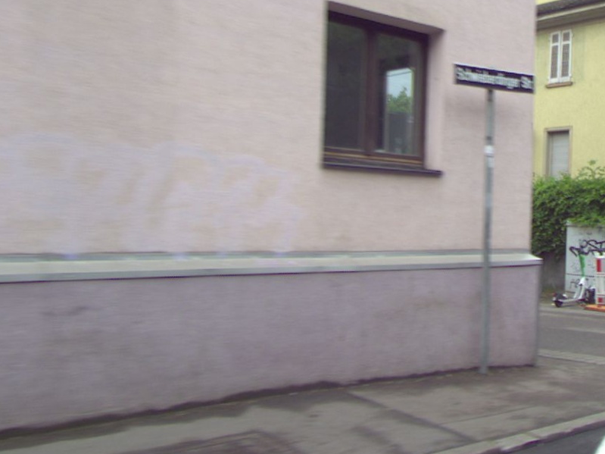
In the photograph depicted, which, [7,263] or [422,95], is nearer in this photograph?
[7,263]

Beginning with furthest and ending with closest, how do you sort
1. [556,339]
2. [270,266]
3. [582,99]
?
1. [582,99]
2. [556,339]
3. [270,266]

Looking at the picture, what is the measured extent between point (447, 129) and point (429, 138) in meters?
0.21

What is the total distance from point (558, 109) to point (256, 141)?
19.0 meters

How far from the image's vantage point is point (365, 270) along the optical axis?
6587mm

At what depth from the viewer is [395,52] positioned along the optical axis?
9605mm

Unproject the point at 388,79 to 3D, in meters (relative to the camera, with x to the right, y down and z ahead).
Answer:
(1.16, -1.89, 9.97)

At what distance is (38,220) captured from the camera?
5296 millimetres

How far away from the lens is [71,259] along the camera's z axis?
212 inches

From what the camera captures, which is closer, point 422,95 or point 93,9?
point 93,9

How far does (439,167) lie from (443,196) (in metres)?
0.28

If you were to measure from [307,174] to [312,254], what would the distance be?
65 cm

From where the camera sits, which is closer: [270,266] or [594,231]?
[270,266]

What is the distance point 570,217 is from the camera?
16.8 meters

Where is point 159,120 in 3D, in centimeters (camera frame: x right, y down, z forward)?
(-103, -75, 574)

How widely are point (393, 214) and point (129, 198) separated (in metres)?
2.44

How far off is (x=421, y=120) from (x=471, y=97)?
1.87 ft

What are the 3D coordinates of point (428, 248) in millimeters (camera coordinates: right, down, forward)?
(1211, 201, 7115)

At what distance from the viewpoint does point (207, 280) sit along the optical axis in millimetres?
5802

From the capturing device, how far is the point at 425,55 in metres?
7.37

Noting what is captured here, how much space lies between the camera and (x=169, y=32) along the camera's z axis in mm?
5749

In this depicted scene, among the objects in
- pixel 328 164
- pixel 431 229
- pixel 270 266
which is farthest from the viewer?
pixel 431 229

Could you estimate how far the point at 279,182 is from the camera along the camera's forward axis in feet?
20.6
